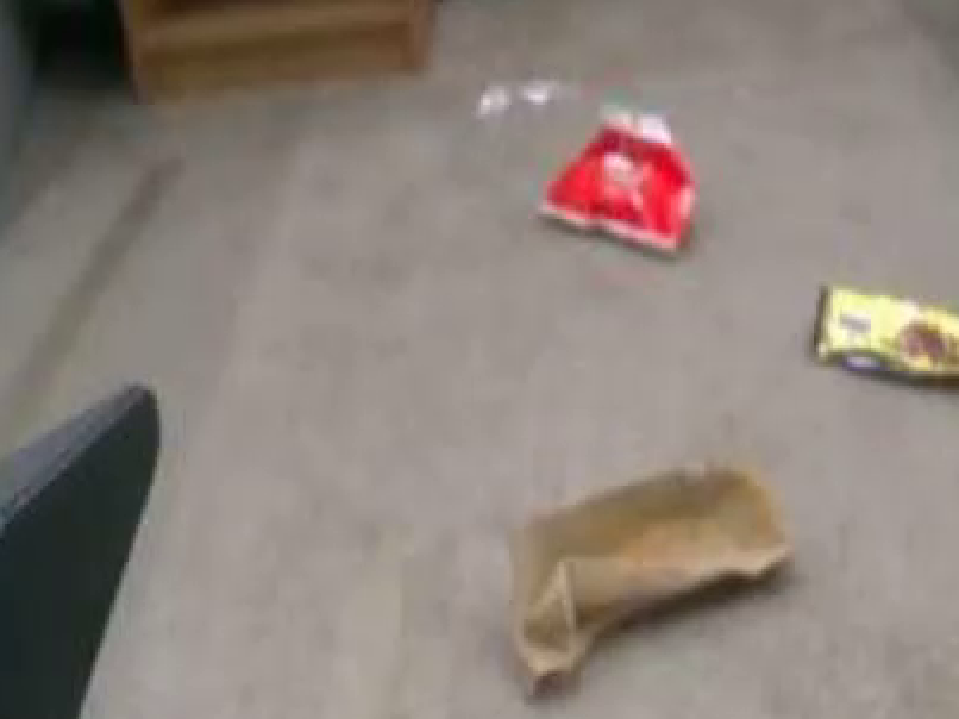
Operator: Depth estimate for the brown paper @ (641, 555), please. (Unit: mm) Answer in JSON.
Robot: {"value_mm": 717}
